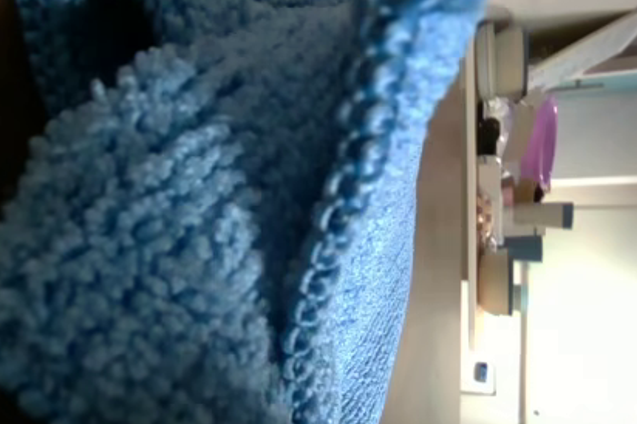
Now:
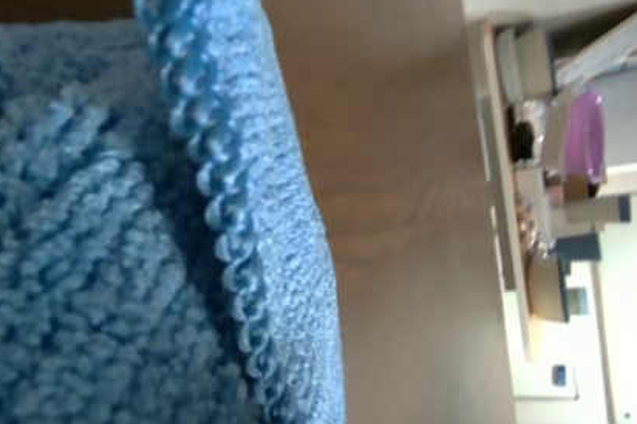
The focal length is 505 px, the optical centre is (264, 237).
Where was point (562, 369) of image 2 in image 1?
[484, 366]
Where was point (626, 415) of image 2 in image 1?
[536, 413]
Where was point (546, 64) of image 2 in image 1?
[521, 63]
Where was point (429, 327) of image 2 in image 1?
[413, 288]
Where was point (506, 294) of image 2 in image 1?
[462, 282]
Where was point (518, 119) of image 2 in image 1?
[486, 115]
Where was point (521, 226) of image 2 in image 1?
[479, 218]
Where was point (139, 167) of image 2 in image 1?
moved
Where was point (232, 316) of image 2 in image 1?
moved
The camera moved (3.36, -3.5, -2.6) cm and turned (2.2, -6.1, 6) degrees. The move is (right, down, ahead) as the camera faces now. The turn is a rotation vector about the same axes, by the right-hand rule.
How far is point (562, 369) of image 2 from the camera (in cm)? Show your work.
Match in image 1: (484, 366)
Lens distortion: small
Without the rotation = (484, 366) rotated by (-2.2, 6.1, -6) degrees = (568, 366)
Shift in x = 568 - 562 = 6 px, too small to triangulate
Depth ≈ 345.5 cm
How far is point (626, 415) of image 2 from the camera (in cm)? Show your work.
Match in image 1: (536, 413)
Lens distortion: small
Without the rotation = (536, 413) rotated by (-2.2, 6.1, -6) degrees = (634, 413)
Shift in x = 634 - 626 = 8 px, too small to triangulate
Depth ≈ 327.8 cm
